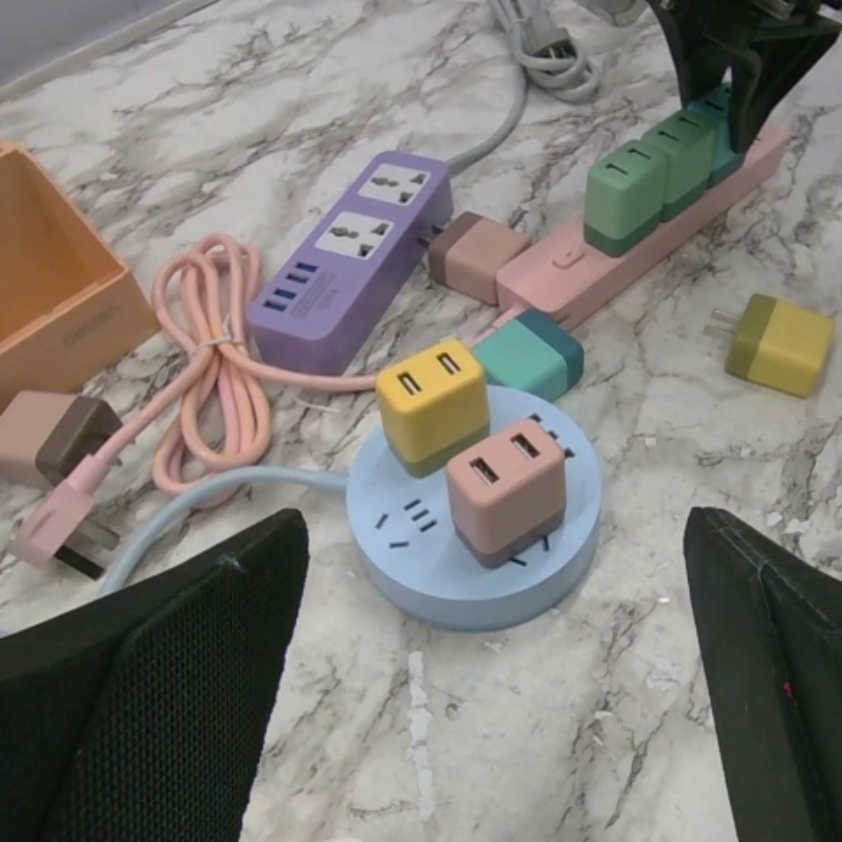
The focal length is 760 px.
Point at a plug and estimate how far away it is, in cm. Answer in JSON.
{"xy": [781, 334], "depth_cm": 37.7}
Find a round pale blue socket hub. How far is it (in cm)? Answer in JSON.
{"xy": [467, 597], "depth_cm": 29.1}
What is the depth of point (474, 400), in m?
0.309
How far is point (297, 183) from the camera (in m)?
0.498
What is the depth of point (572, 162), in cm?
51.1
